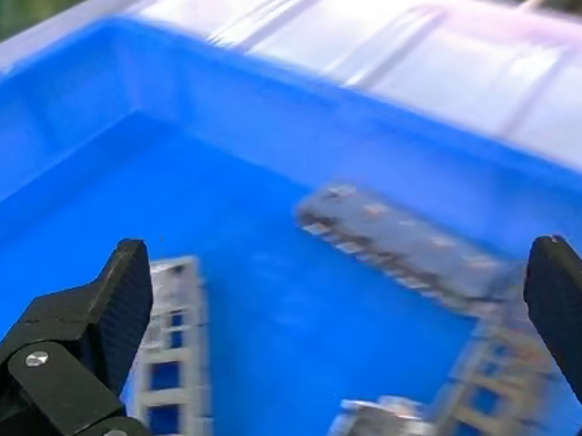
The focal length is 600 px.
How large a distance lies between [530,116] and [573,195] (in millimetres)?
191

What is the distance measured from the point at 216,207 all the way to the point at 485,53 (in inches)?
11.11

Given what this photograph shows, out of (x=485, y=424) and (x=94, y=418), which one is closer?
(x=94, y=418)

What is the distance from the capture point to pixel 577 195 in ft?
0.86

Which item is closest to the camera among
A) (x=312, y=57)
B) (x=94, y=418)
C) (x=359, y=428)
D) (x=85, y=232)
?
(x=94, y=418)

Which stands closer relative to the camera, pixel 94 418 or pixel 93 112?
pixel 94 418

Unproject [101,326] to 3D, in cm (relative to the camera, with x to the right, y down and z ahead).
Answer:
(-3.9, 2.2, 12.2)

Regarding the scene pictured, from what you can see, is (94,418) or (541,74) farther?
(541,74)

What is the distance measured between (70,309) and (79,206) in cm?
26.2

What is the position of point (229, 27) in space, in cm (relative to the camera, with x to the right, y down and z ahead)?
(-5.7, -17.9, 56.1)

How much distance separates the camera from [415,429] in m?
0.23

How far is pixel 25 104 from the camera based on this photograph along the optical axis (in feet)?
1.21

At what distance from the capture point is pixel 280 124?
1.179 feet

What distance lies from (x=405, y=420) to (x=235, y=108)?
0.22 metres

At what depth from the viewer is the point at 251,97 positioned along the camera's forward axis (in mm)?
361

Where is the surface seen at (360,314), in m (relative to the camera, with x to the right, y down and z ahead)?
(0.035, 0.049, 0.300)

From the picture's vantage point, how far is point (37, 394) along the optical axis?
97mm

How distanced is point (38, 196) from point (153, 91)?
0.10 m

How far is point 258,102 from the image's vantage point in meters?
0.36

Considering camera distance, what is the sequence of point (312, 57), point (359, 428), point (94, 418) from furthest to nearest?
1. point (312, 57)
2. point (359, 428)
3. point (94, 418)

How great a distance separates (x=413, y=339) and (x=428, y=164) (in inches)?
3.55

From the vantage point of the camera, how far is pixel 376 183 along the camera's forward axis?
0.34 metres

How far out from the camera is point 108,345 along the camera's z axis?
125mm
